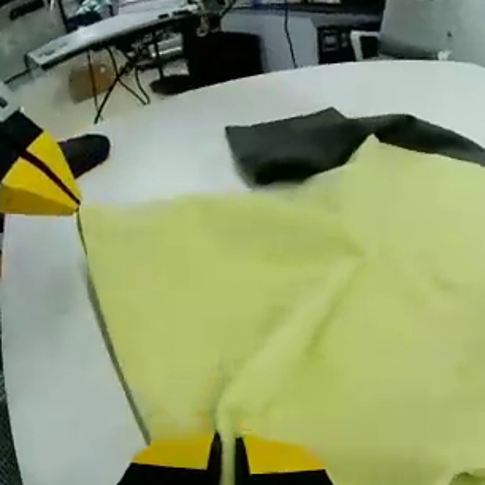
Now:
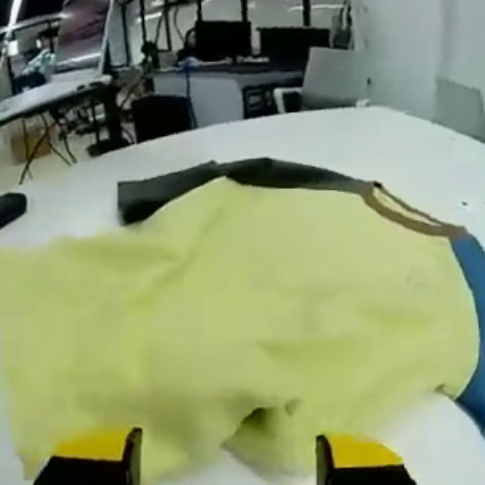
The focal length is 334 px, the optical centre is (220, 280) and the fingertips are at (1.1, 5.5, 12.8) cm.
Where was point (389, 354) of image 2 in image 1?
out of view
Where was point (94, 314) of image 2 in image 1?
[238, 301]
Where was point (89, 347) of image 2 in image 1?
[234, 344]
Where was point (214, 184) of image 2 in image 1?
[369, 143]
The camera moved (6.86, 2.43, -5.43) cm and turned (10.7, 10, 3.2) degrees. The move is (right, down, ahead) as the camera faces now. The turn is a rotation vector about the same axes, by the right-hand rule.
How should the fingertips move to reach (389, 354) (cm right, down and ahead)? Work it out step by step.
Match in image 1: out of view, so can't triangulate
Depth by eye ≈ 18.4 cm
Right of the camera ≈ 10.4 cm
Down from the camera ≈ 4.6 cm
Offset = (right, down, depth) - fingertips = (10.4, 4.6, 18.4) - (1.1, 5.5, 12.8) = (9.3, -0.9, 5.6) cm
Between the fingers? no
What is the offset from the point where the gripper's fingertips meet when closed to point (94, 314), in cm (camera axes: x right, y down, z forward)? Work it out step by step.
Match in image 1: (238, 301)
Lens distortion: too large to triangulate
Depth by eye ≈ 22.4 cm
Right of the camera ≈ -8.9 cm
Down from the camera ≈ 2.4 cm
Offset = (right, down, depth) - fingertips = (-8.9, 2.4, 22.4) - (1.1, 5.5, 12.8) = (-10.0, -3.1, 9.6) cm
Between the fingers? no
